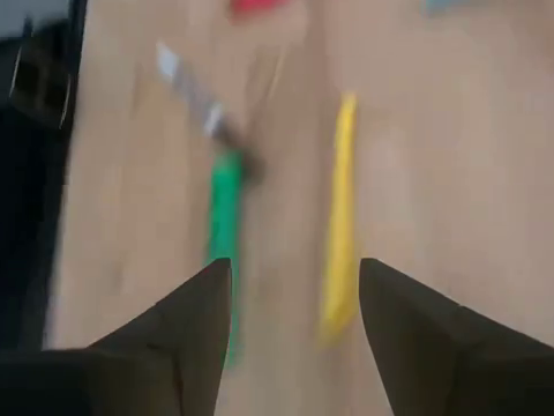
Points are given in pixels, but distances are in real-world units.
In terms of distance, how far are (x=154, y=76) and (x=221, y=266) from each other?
238 mm

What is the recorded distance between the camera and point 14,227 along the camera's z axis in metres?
0.282

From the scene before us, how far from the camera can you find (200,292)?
3.12 inches

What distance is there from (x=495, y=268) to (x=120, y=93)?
282mm

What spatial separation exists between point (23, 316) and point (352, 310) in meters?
0.230

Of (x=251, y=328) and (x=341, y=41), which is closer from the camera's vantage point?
(x=251, y=328)

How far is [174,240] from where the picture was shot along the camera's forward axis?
9.55 inches

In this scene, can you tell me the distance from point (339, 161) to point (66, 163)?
21.4 cm

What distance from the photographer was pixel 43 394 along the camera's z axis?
35 millimetres

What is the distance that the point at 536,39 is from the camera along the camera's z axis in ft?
0.708

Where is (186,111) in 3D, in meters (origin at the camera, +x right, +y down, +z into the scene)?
(-0.066, -0.070, 0.269)

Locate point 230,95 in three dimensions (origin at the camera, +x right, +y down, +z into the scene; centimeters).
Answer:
(-3.3, -7.9, 26.3)

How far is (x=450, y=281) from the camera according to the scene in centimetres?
19.3

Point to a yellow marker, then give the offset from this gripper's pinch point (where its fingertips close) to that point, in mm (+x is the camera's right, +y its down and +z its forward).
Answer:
[337, 214], offset (27, -16, 102)

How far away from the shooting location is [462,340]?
0.064m

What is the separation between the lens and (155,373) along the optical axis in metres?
0.047

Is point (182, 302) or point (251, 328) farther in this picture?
point (251, 328)

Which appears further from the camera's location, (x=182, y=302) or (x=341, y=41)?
(x=341, y=41)
